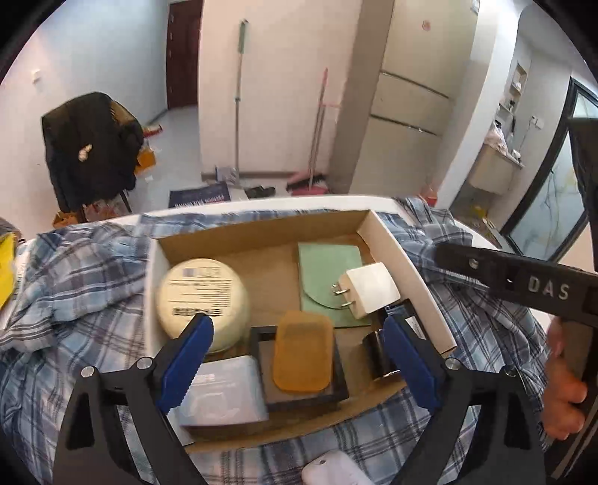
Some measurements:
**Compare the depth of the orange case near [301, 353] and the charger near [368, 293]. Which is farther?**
The charger

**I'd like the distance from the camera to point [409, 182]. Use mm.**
About 1308 mm

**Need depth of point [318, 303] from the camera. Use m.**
About 0.214 m

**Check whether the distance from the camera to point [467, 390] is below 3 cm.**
No

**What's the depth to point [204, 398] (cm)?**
About 12.2 cm

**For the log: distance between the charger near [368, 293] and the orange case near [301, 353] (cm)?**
About 8.8 cm

